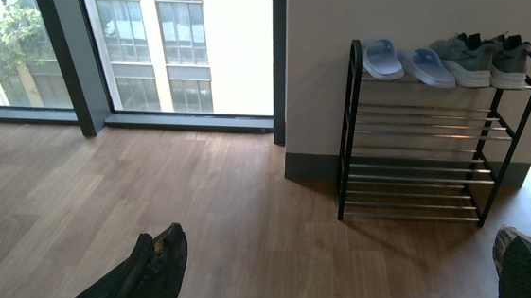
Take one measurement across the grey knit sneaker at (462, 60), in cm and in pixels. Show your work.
True size ≈ 11.9 cm
Edge pixels: (441, 60), (491, 60)
Size in pixels = 491 - 441 = 50 px
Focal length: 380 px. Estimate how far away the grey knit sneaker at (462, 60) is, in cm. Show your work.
Depth = focal length · true size / size in pixels = 380 · 11.9 / 50 = 90.4 cm
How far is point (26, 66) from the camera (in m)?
1.72
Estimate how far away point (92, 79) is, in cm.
162.2
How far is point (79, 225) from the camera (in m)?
1.14
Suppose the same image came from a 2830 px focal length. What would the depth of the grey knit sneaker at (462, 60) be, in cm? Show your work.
Depth = focal length · true size / size in pixels = 2830 · 11.9 / 50 = 673.5 cm
